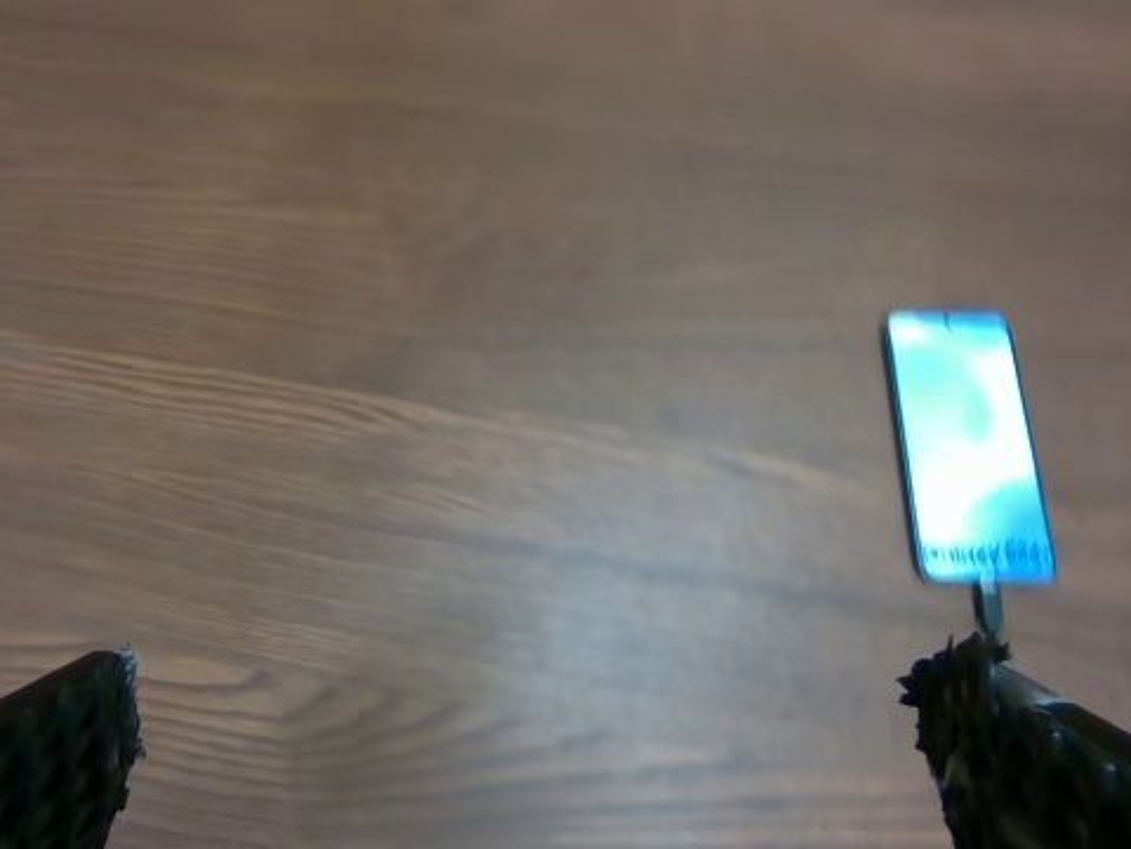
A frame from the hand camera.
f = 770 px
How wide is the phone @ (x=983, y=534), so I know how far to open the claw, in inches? ~3.1 in
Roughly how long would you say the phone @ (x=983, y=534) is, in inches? ~6.3 in
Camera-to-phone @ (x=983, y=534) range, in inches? ~16.7 in
